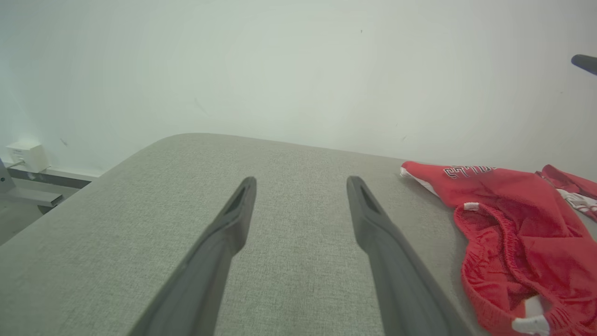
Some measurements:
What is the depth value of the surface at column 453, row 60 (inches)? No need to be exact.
It's about 21 inches away.

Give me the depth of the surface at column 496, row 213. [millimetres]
It's about 267 millimetres away.

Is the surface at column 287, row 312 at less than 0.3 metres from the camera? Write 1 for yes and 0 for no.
1

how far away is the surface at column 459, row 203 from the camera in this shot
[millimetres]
It's about 306 millimetres away.

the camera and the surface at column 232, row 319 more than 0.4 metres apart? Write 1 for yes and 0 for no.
0

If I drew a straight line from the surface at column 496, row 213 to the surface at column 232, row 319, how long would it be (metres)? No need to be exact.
About 0.32 metres.

